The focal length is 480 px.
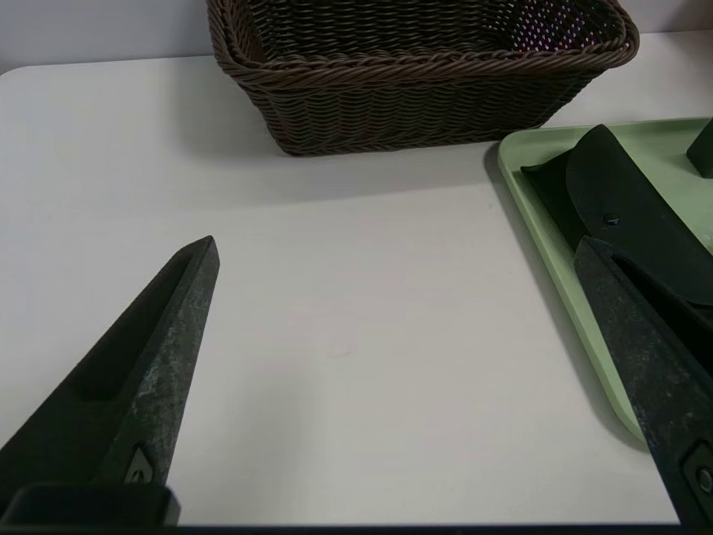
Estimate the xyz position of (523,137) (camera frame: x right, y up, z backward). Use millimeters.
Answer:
(138, 108, -395)

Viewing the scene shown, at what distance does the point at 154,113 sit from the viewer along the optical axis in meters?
0.415

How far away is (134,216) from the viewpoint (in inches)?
13.70

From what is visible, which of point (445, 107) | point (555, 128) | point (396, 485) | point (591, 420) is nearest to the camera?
point (396, 485)

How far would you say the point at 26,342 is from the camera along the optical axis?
0.289 meters

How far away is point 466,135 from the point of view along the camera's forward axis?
39.6 cm

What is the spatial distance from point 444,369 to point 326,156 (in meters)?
0.199

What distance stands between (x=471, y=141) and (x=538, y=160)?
57mm

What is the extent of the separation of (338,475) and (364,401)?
42 mm

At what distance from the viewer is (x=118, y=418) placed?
68 mm

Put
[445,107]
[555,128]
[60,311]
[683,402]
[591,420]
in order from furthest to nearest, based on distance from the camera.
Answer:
[555,128] > [445,107] > [60,311] > [591,420] > [683,402]

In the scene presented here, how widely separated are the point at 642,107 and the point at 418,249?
28.7 centimetres

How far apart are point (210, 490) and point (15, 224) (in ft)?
0.797

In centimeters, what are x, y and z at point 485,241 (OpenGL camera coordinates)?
(9.4, 1.9, -34.7)

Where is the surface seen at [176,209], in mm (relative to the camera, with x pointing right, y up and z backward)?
(-133, 43, -353)

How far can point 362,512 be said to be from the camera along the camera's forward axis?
0.798 ft

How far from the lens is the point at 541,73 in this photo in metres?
0.321

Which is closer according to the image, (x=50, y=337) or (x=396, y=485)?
(x=396, y=485)

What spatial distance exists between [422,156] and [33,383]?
314 millimetres

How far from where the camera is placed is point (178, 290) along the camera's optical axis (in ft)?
0.311

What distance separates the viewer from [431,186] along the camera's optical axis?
1.236 feet

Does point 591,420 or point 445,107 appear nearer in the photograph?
point 591,420

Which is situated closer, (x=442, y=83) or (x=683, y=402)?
(x=683, y=402)
